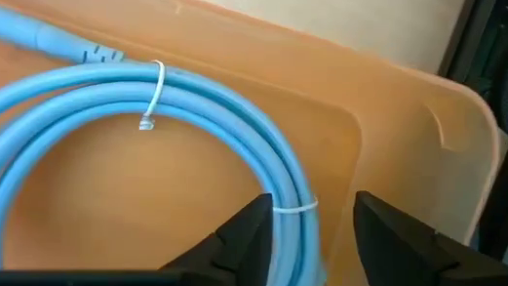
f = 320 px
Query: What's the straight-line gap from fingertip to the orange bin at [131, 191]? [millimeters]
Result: About 87 mm
